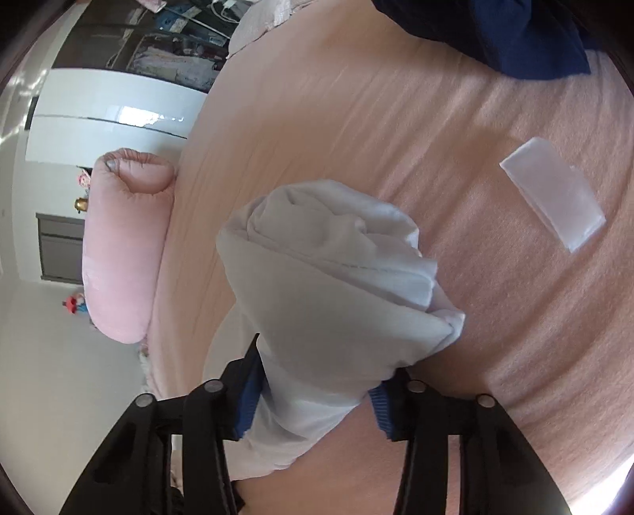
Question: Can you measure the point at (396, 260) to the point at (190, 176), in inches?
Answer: Approximately 26.5 inches.

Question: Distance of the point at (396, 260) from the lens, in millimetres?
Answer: I'd estimate 78 millimetres.

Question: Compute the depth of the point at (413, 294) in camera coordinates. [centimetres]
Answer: About 7.8 centimetres.

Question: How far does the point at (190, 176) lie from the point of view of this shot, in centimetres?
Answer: 56.8 centimetres.

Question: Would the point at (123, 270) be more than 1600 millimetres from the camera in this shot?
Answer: no

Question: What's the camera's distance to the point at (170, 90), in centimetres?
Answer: The depth is 115.1 centimetres.

